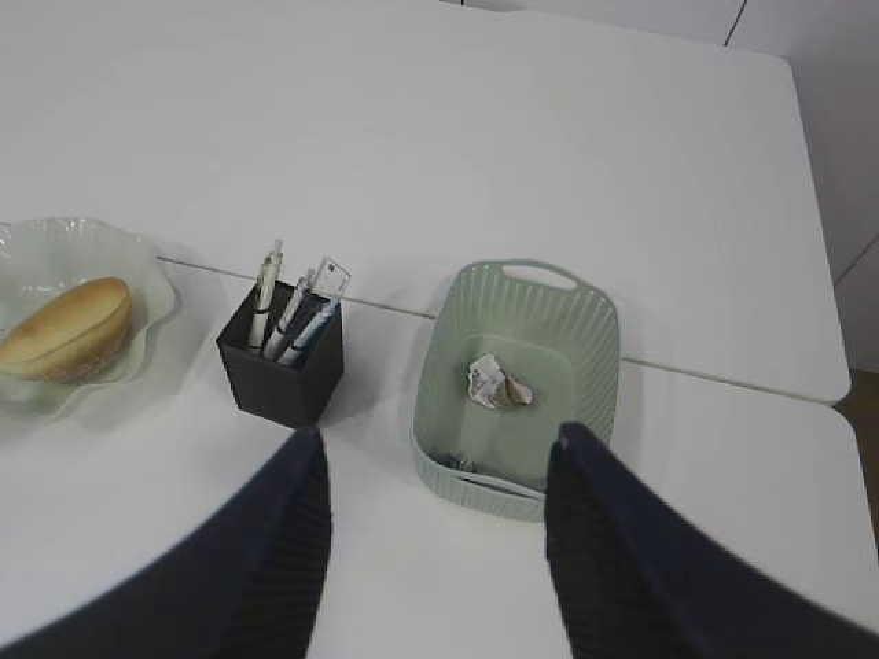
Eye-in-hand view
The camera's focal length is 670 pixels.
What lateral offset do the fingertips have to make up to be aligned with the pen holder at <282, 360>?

left by 4.6 in

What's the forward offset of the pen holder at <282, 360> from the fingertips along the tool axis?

15.1 in

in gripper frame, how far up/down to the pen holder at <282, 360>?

down by 7.7 in

